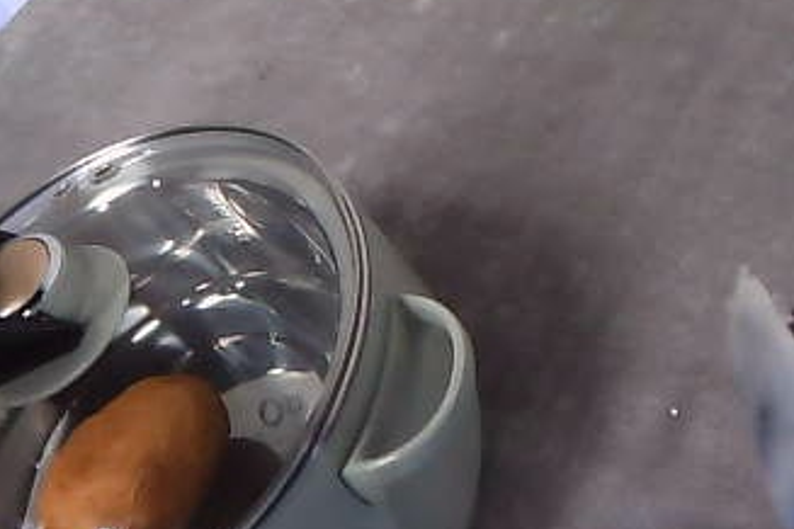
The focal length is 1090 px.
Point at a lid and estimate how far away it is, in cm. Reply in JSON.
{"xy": [234, 234], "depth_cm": 49.9}
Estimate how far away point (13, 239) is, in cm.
43.9
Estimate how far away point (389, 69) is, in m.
0.700
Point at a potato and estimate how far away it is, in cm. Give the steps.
Pixel: (132, 471)
Opposite edges: (80, 424), (185, 528)
Size in pixels = √((185 − 80)² + (528 − 424)²) = 148 px
Real size ≈ 6.1 cm
Distance = focal length × real size ÷ size in pixels = 1090 × 6.1 ÷ 148 = 44.9 cm
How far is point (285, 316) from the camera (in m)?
0.519
